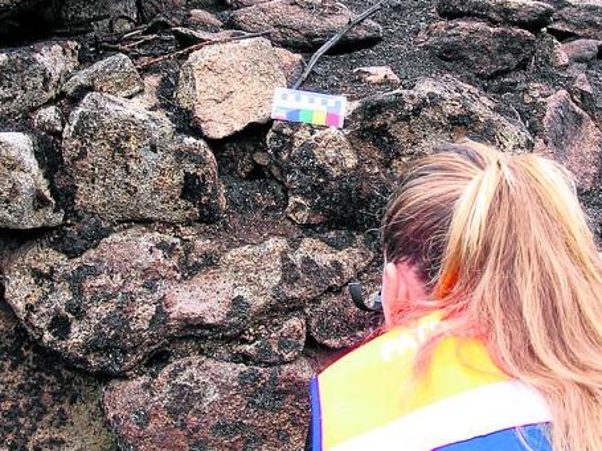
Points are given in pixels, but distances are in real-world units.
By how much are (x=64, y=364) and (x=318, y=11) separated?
2.01 m

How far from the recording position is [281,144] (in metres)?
3.57

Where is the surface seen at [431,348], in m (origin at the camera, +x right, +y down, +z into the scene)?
(0.23, 0.22, 1.65)

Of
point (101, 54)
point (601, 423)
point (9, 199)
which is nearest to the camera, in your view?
point (601, 423)

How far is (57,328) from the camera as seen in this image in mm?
3291

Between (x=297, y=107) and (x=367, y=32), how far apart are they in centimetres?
93

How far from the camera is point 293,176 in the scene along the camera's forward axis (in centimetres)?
355

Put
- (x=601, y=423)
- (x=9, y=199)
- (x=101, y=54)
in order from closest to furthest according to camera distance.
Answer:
(x=601, y=423)
(x=9, y=199)
(x=101, y=54)

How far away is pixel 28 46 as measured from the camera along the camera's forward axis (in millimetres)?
3728

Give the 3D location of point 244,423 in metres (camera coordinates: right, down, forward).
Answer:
(-0.21, 0.73, 3.39)

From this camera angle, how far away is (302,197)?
3.56 m

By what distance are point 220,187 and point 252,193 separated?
0.15 metres

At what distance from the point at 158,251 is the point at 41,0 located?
127 centimetres

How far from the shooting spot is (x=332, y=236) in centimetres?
357

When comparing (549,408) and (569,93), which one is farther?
(569,93)

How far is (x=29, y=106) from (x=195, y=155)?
71cm

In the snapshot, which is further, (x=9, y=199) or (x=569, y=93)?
(x=569, y=93)

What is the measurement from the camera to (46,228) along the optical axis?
338 centimetres

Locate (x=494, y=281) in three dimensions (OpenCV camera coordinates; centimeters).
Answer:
(35, 10, 168)

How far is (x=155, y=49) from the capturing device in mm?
4068

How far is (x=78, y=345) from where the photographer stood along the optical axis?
328 centimetres

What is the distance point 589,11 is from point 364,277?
2408 millimetres

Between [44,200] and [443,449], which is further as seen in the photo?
[44,200]
